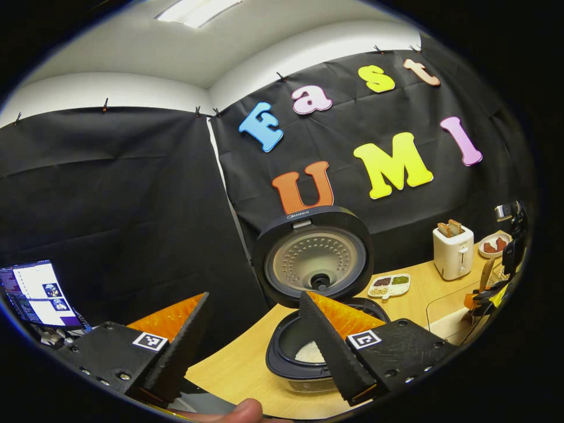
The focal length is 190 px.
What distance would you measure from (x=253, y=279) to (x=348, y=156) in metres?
0.964

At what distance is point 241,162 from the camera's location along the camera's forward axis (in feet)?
3.554

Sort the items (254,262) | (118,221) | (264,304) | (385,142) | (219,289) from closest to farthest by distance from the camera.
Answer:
(254,262) → (118,221) → (385,142) → (219,289) → (264,304)

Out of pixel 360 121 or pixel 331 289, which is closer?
pixel 331 289

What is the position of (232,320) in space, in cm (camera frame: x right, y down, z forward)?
(-26.0, 70.5, 87.1)

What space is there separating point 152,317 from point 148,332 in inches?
0.72

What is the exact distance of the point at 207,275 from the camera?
2.850 ft

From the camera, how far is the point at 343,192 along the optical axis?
83.9 cm

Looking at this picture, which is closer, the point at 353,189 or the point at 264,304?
the point at 353,189

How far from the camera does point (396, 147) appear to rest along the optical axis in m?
0.702

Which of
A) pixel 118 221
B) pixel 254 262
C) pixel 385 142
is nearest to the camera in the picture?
pixel 254 262

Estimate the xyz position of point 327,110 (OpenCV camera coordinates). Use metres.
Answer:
(0.261, -0.607, 0.853)

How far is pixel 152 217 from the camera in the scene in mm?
716

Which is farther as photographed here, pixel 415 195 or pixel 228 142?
pixel 228 142

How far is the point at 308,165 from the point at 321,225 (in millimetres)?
700

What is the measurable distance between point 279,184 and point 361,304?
0.786 metres

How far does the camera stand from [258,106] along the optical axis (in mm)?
1007

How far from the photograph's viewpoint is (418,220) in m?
0.660

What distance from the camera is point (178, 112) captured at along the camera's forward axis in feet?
2.926

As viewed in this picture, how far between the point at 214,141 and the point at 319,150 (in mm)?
721

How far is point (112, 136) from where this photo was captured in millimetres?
536

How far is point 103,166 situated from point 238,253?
36.23 inches

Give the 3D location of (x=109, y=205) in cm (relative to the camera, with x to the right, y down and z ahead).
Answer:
(-72.0, -3.3, 54.2)
